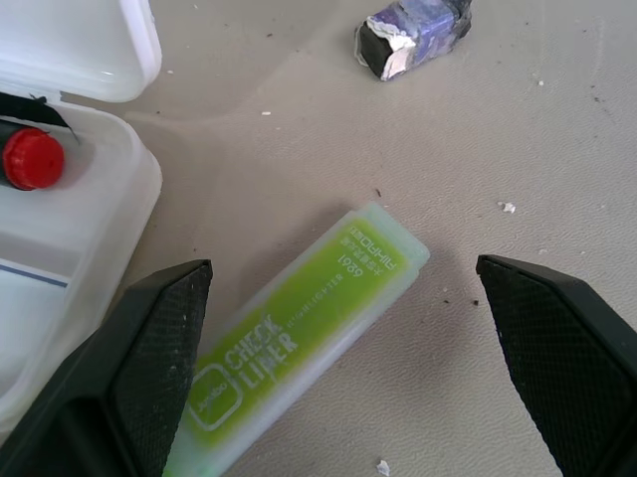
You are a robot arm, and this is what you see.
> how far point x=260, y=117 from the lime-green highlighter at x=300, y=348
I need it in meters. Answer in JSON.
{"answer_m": 0.078}
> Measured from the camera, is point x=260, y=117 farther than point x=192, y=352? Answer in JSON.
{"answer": true}
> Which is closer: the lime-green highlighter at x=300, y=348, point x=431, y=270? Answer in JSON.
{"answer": "lime-green highlighter at x=300, y=348"}
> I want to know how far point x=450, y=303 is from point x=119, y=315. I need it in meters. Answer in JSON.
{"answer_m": 0.081}
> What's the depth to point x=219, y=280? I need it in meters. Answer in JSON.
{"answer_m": 0.109}
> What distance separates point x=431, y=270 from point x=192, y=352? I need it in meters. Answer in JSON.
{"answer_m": 0.067}
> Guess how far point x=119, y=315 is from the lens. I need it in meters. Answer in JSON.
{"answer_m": 0.068}
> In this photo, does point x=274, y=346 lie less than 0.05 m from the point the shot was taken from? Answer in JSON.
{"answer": false}
